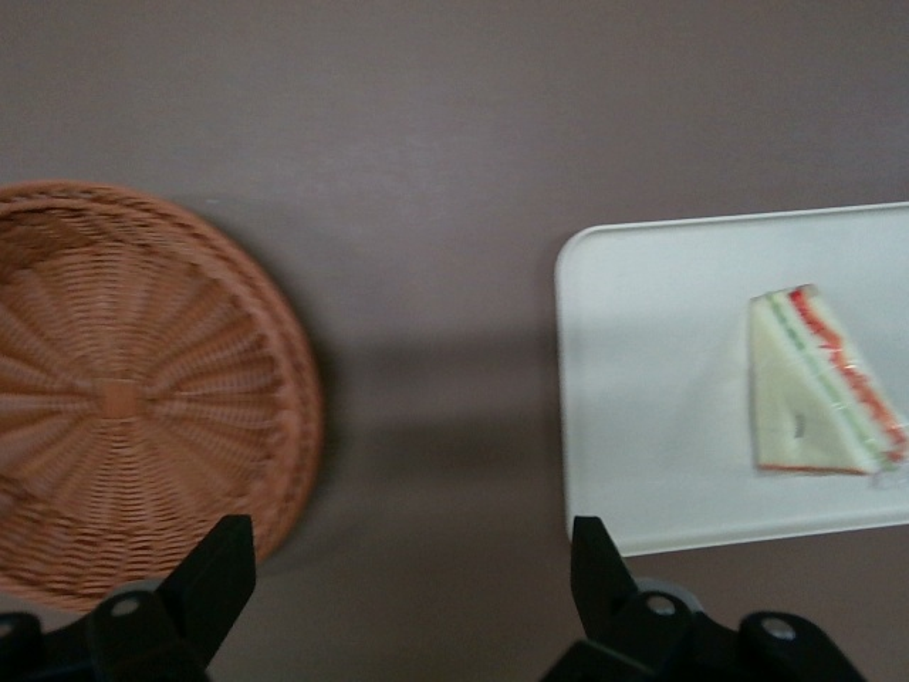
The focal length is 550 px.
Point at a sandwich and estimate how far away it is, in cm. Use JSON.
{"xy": [825, 385], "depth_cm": 37.9}
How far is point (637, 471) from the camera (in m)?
0.443
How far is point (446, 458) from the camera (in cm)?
43.3
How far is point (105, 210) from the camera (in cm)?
33.2
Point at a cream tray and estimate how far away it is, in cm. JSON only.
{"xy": [639, 428], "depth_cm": 43.7}
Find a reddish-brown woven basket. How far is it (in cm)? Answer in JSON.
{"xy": [128, 397], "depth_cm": 39.4}
